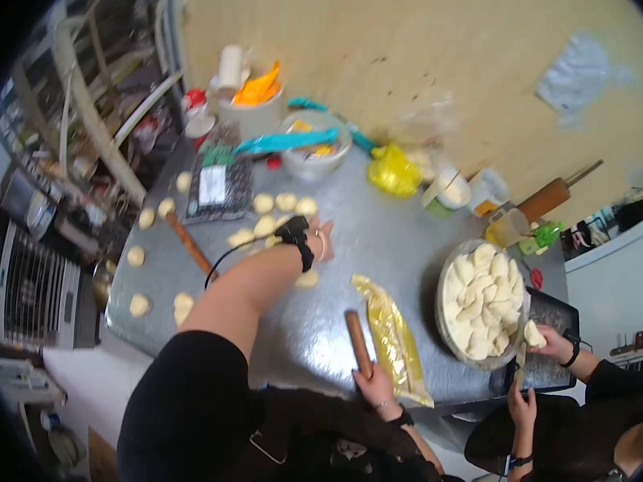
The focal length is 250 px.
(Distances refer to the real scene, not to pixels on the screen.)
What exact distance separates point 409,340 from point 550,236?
0.672 m

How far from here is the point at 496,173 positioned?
0.738 m

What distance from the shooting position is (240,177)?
0.607 m

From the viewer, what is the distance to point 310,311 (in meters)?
0.582

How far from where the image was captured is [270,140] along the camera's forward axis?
0.601 meters

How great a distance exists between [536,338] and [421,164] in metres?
0.647

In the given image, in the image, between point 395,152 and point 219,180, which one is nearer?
point 219,180

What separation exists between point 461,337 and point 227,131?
834mm

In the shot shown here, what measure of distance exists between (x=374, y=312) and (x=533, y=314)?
716 mm

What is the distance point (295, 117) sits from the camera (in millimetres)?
697

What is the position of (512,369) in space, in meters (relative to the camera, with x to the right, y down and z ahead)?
(0.602, 0.421, 0.540)

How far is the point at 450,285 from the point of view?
596 mm

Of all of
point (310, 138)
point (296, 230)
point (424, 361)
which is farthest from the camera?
point (310, 138)

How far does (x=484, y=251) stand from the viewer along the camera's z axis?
599 millimetres

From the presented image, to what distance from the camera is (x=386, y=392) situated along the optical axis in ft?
1.489

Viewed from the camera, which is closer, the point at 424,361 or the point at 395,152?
the point at 424,361

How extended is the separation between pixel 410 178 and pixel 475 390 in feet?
2.254

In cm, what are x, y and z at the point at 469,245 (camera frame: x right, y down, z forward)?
(40.5, 1.2, 59.7)

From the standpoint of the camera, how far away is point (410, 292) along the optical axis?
0.647 metres

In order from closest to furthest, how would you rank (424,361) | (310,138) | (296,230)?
(296,230)
(424,361)
(310,138)

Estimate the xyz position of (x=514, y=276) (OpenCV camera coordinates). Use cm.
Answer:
(55.3, 10.5, 55.4)

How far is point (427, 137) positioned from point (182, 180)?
752 millimetres
